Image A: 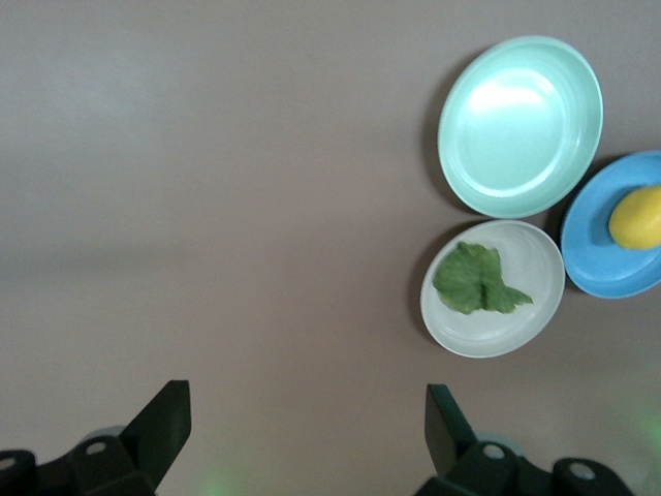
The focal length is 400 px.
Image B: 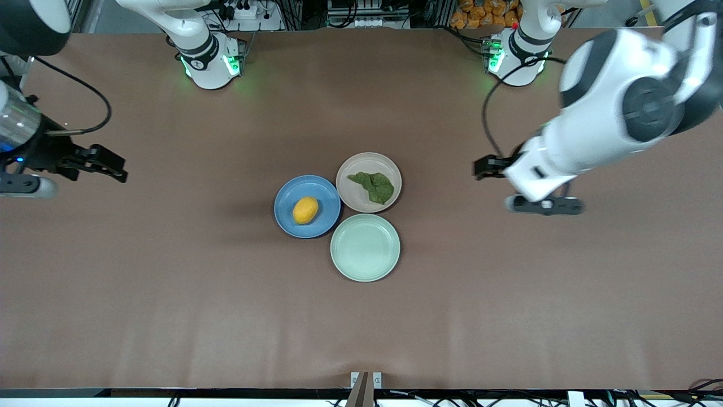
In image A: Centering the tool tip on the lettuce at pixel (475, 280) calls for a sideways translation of 193 mm right.
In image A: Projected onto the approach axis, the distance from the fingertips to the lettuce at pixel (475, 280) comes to 353 mm.
